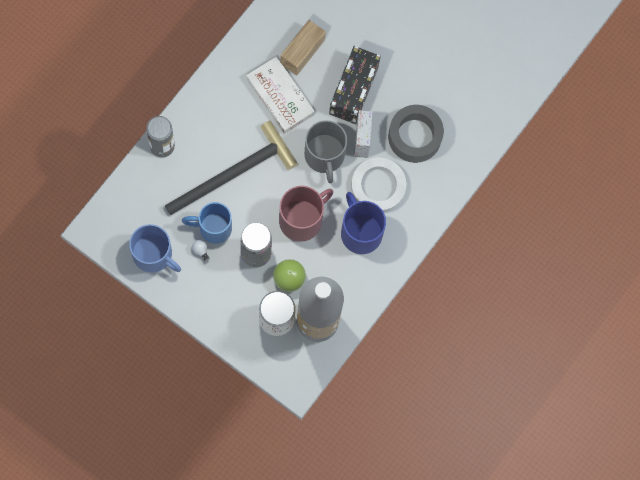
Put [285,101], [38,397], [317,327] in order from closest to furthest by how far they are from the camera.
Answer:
[317,327]
[285,101]
[38,397]

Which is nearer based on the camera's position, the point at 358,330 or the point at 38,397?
the point at 358,330

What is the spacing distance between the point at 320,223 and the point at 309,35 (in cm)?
41.6

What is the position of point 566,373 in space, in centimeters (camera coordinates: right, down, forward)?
(61.8, 33.5, 455.1)

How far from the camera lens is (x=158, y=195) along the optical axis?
3837mm

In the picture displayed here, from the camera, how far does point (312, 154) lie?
3767 millimetres

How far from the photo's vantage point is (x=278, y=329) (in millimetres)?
3701

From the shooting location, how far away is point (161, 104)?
4681 mm

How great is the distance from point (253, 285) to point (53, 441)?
93.5 centimetres

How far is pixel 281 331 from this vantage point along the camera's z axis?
3.728 metres

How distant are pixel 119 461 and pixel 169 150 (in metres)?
0.987

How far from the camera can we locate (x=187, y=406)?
14.759 feet

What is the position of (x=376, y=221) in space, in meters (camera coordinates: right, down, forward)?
(0.119, -0.039, 3.836)

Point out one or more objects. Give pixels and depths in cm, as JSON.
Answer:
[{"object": "hammer", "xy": [239, 168], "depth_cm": 383.1}]

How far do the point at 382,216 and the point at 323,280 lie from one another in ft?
0.901

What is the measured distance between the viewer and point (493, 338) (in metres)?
4.566

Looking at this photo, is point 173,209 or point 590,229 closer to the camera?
point 173,209

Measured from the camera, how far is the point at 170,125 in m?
3.736
